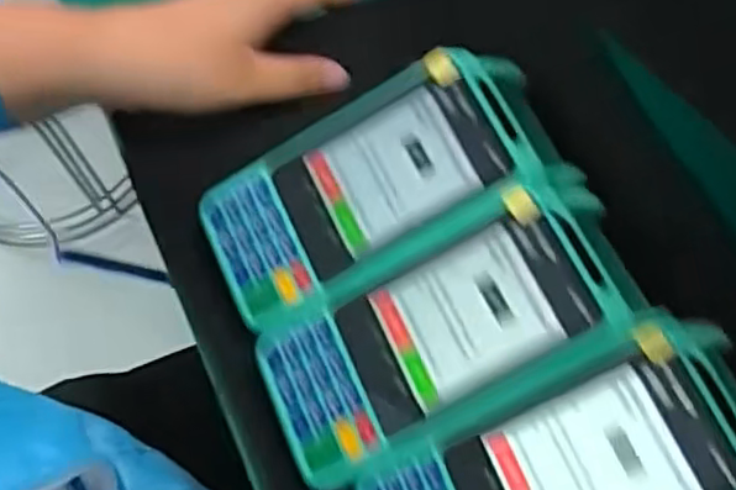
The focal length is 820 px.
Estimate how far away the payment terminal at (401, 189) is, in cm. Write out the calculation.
Edge pixels: (211, 252), (525, 82)
True size ≈ 16.3 cm
Apparent size = sqrt((525 - 211)^2 + (252 - 82)^2) = 357 px
Distance = focal length * true size / apparent size = 820 * 16.3 / 357 = 37.4 cm
